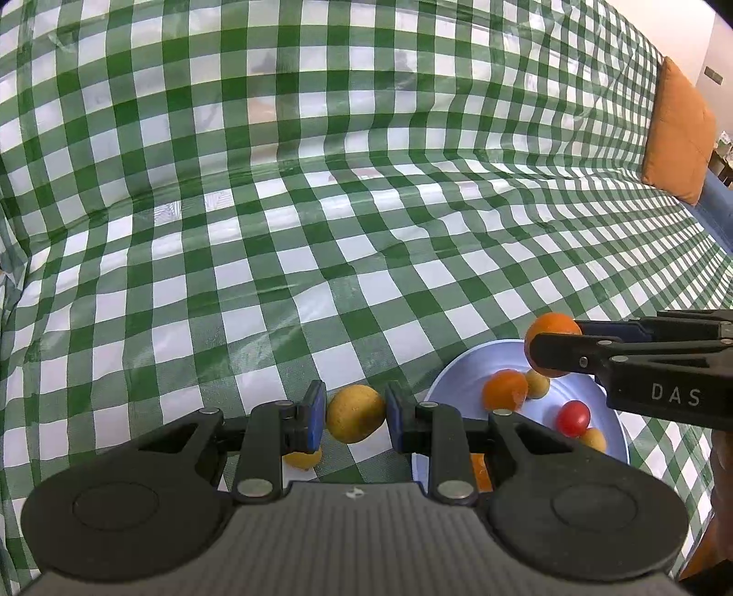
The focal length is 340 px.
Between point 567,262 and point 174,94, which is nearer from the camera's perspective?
point 174,94

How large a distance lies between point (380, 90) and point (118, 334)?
1.285ft

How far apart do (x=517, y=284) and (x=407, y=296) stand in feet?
0.422

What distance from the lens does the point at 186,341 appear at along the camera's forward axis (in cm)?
24.1

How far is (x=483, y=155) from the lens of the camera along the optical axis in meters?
0.485

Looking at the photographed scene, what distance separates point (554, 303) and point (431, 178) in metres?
0.220

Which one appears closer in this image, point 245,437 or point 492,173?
point 245,437

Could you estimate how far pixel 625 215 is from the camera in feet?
1.654

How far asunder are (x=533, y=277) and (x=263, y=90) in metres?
0.364

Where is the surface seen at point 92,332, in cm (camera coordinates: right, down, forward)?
(-22.9, 2.3, 22.7)

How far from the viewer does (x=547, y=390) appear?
242mm

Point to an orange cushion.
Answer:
(677, 133)

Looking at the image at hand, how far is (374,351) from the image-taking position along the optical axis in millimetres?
264

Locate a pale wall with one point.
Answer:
(719, 50)

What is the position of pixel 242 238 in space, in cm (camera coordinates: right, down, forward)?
(-11.4, -6.6, 31.6)

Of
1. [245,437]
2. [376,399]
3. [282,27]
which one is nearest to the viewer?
[245,437]

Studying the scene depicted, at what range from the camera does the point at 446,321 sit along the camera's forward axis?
288 millimetres

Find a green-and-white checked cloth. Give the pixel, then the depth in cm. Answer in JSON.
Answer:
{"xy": [320, 229], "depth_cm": 33.9}

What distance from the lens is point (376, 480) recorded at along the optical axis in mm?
208

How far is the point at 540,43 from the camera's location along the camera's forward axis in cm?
37.3
